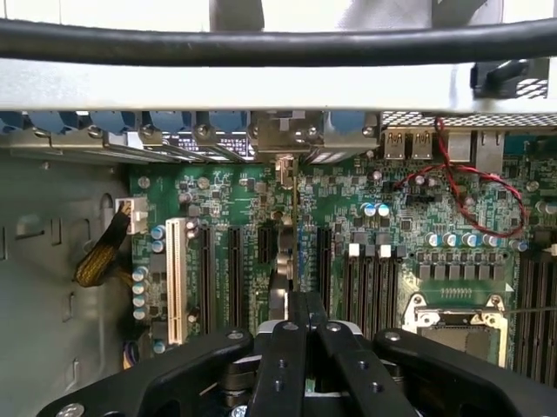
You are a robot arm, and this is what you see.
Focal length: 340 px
I wonder if the surface at (355, 97) is further away from the camera than the surface at (425, 229). (yes/no)
No
distance from camera to the surface at (217, 243) in centimetres? A rough figure will do. Tell me briefly.
Approximately 24 centimeters.
Depth estimate for the surface at (464, 358), please. (Unit: centimetres) A rough figure will do. Tell me briefly.
Around 9 centimeters.
Work out how far the surface at (425, 229) is from the surface at (464, 358). (Unit: centimetres) A rough figure will do. Tell me briefly.
roughly 16 centimeters
